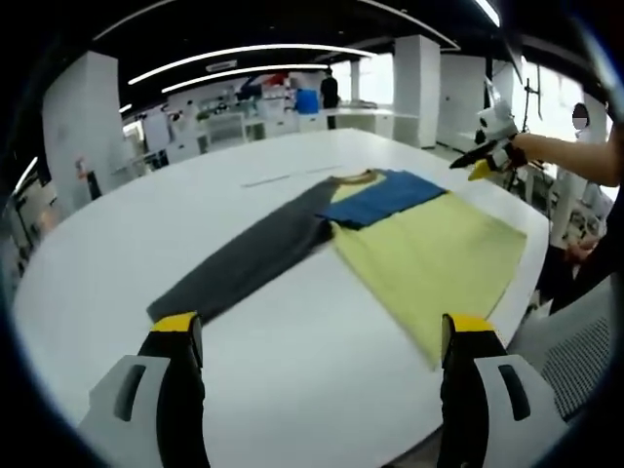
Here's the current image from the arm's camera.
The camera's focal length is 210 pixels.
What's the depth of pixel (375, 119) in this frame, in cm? 264.7cm.
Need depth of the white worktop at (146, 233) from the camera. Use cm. 34.5cm.
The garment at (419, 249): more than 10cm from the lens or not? Yep.
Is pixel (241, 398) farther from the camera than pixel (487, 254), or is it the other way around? Pixel (487, 254).
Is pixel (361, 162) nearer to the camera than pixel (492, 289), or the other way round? Pixel (492, 289).
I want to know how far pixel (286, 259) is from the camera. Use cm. 27.9cm.
